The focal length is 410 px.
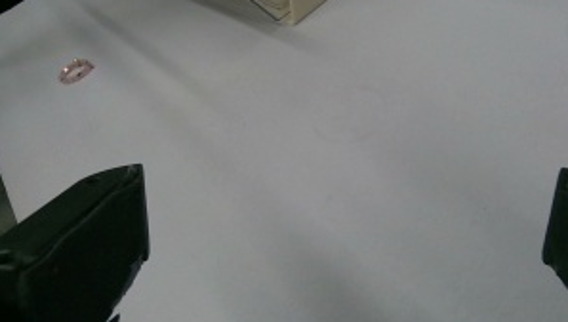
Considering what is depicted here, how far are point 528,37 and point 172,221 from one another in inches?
7.93

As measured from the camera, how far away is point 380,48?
234 mm

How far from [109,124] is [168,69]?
56 mm

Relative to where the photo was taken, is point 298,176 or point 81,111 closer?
point 298,176

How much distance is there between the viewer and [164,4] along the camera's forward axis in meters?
0.37

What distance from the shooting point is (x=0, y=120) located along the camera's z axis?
327 mm

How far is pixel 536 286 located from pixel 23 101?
365 mm

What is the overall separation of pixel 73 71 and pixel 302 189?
249mm

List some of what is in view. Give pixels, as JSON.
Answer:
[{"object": "ring", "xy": [75, 67]}]

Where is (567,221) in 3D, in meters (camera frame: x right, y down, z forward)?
(0.058, 0.013, 0.082)

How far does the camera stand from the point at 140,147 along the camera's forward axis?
250 millimetres

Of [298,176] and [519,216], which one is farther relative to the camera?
[298,176]

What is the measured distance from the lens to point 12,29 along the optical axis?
0.45m

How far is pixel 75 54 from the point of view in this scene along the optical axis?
0.36 meters

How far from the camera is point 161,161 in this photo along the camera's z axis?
23.6cm

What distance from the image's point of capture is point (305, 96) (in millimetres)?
230

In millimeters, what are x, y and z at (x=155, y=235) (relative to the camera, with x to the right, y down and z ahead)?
(-62, 36, 203)

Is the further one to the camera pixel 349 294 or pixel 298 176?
pixel 298 176
